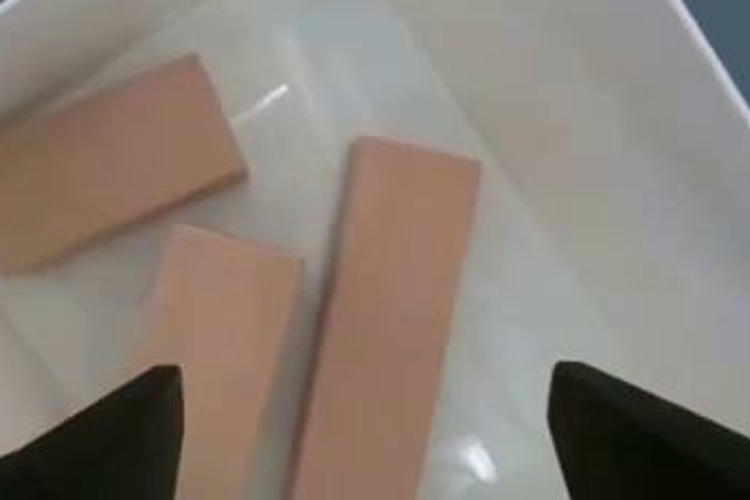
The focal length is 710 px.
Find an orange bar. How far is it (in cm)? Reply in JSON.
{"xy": [411, 205], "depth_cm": 17.1}
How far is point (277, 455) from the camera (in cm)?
18.5
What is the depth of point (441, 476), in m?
0.19
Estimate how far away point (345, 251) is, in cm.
17.0
